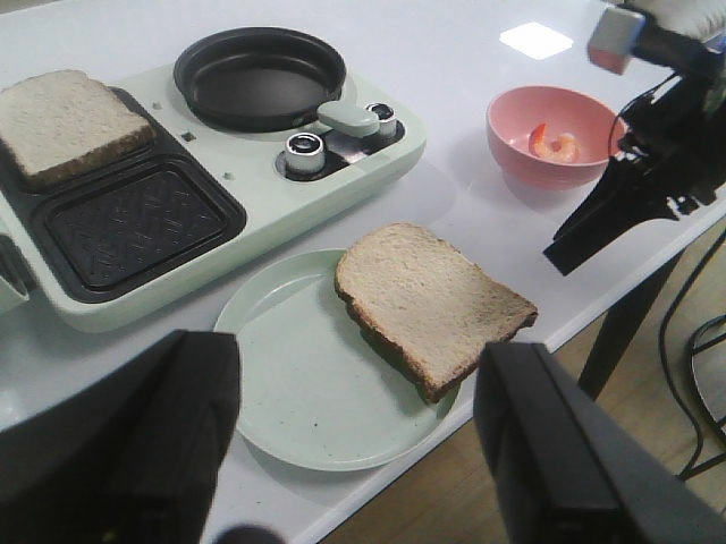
<question>What's the depth of the spot at (529, 166) in this frame? Measure in millimetres.</question>
<answer>Around 515 millimetres.</answer>
<question>What's the depth of the spot at (62, 419) in this frame? Measure in millimetres.</question>
<answer>Around 77 millimetres.</answer>
<question>What's the depth of the spot at (205, 26) in this frame? Measure in millimetres.</question>
<answer>Around 759 millimetres.</answer>
<question>What's the depth of the spot at (376, 332) in this frame? Measure in millimetres.</question>
<answer>Around 402 millimetres.</answer>
<question>What's the depth of the spot at (166, 186) in this frame? Measure in millimetres.</question>
<answer>Around 461 millimetres.</answer>
<question>What's the depth of the spot at (687, 316) in this frame? Measure in millimetres.</question>
<answer>Around 1511 millimetres.</answer>
